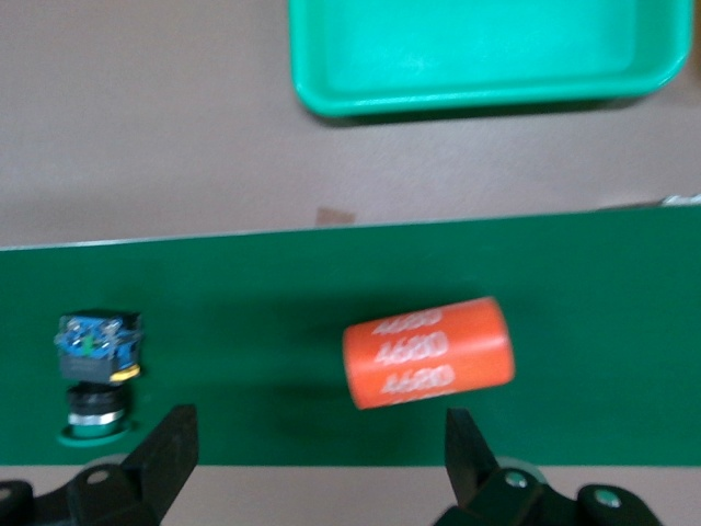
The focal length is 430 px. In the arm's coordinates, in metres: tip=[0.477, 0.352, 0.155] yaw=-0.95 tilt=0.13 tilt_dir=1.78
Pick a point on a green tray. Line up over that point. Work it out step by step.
Green tray: pixel (482, 56)
Where the gripper would land: (363, 329)
Gap right in the picture ≈ 0.087 m
Gap up in the picture ≈ 0.196 m
Picture right, in the arm's axes = (cos(yaw), sin(yaw)) = (cos(-0.95), sin(-0.95)) = (0.582, -0.813)
Picture up, in the arm's axes = (-sin(yaw), cos(yaw)) = (0.813, 0.582)
Move = gap right × picture right + gap up × picture up = 0.087 × (0.582, -0.813) + 0.196 × (0.813, 0.582) = (0.210, 0.043) m
Target = tip + move = (0.477, 0.352) + (0.210, 0.043) = (0.687, 0.395) m
Distance to move = √(0.210² + 0.043²) = 0.214 m
Already lined up (within 0.02 m)? 0.214 ≥ 0.02, so no
